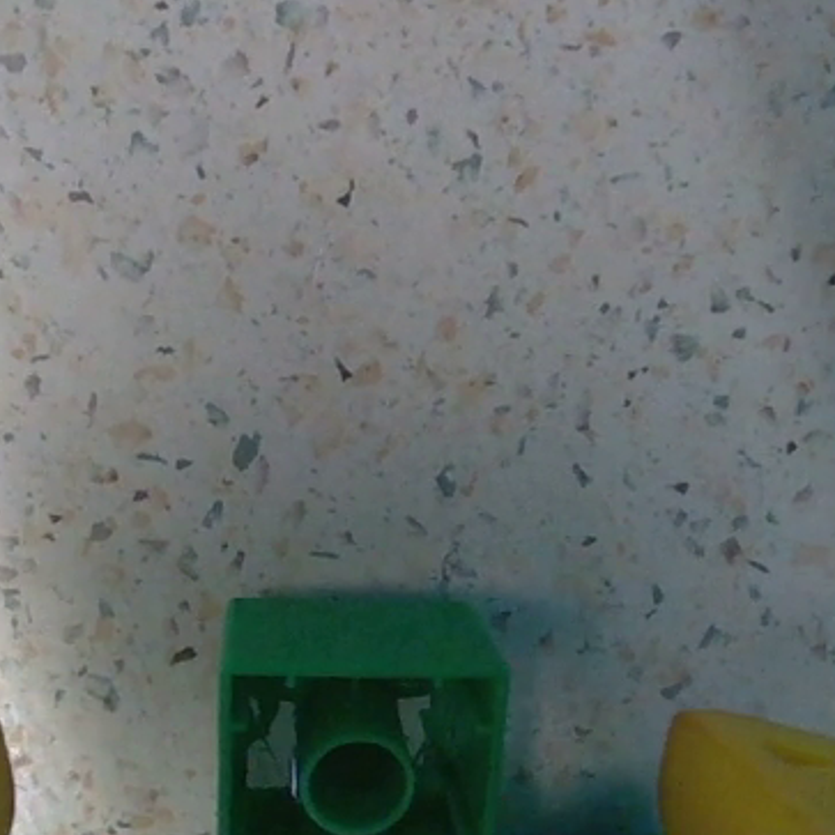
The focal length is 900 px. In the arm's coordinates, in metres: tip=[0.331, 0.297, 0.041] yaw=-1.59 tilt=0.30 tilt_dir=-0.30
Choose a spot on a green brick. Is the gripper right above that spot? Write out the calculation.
Green brick: at (364, 668)
Spot straight below the gripper: (327, 719)
Error right in the image ~ 0.004 m
Error up in the image ~ 0.007 m
Image right, in the arm's axes = (cos(yaw), sin(yaw)) = (cos(-1.59), sin(-1.59)) = (-0.019, -1.000)
Image up, in the arm's axes = (-sin(yaw), cos(yaw)) = (1.000, -0.019)
Move = error right * image right + error up * image up = 0.004 * (-0.019, -1.000) + 0.007 * (1.000, -0.019) = (0.007, -0.004) m
New position = tip + move = (0.331, 0.297) + (0.007, -0.004) = (0.338, 0.293) m
Length of the move = sqrt(0.007**2 + (-0.004)**2) = 0.008 m
Lined up (within 0.02 m)? 0.008 < 0.02, so yes
